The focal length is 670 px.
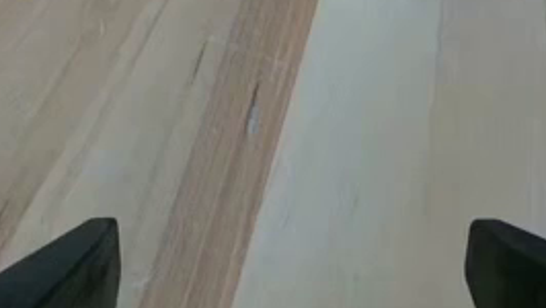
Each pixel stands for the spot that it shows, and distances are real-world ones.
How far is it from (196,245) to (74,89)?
5.5 cm

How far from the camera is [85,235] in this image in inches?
3.80

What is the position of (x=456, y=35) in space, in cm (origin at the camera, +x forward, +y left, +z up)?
(24.9, -6.8, 4.4)

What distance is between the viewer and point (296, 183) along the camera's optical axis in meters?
0.189

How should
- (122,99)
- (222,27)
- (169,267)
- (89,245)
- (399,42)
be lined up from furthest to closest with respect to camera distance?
(399,42) > (222,27) > (122,99) > (169,267) > (89,245)

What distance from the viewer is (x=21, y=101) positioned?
173 mm

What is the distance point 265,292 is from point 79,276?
0.088 meters

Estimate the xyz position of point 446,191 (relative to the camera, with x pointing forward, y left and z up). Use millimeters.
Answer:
(205, -52, -11)

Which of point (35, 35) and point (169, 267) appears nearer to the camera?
point (169, 267)

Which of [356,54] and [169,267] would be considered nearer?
[169,267]

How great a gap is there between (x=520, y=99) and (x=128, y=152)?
0.144 m

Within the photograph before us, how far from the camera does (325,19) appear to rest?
0.230 metres

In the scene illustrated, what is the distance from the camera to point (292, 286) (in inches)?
6.73

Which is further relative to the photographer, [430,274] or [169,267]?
[430,274]

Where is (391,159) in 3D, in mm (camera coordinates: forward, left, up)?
(205, -35, -1)

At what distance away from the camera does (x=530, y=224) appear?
8.23 inches

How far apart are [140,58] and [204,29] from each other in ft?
0.083

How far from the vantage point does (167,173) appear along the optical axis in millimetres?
176

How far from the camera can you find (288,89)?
0.207 meters

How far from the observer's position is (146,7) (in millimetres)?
206

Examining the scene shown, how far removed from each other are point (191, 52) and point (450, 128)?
0.088m

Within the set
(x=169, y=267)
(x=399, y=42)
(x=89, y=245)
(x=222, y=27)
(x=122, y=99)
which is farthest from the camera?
(x=399, y=42)

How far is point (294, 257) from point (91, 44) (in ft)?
0.278
